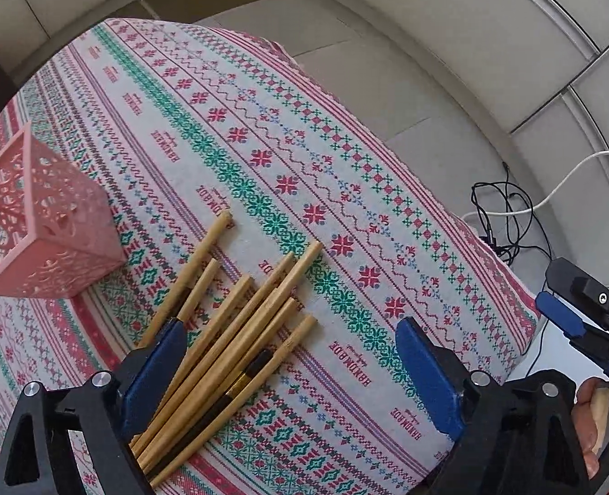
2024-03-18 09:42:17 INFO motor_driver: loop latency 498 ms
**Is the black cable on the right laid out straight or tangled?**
The black cable is tangled in loose loops.

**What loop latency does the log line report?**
The log line reports a loop latency of 498 ms.

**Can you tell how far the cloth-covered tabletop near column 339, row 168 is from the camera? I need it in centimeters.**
20.3 cm

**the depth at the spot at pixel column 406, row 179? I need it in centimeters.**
20.8 cm

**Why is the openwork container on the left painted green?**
It isn't green; it's pink.

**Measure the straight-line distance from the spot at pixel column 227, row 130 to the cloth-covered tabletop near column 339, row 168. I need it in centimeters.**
9.2 cm

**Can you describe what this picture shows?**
A gripper with blue pads is over a bundle of light brown sticks on a table covered with a patterned cloth, with a pink openwork container to the left and cables off to the right.

